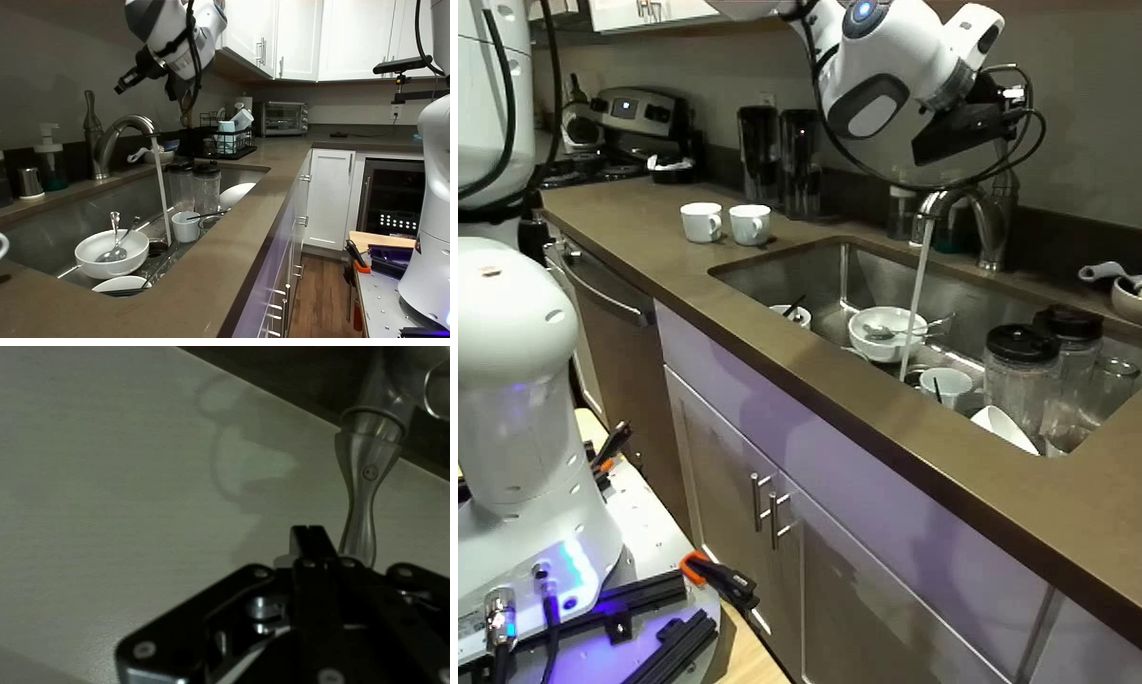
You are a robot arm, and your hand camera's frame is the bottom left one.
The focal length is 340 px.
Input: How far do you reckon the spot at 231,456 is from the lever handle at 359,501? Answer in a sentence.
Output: It comes to 0.160 metres.
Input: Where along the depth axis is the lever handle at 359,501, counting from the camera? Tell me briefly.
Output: Roughly 0.241 metres from the viewpoint.
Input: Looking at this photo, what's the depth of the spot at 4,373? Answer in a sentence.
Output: The camera is 0.355 metres from the spot at 4,373.
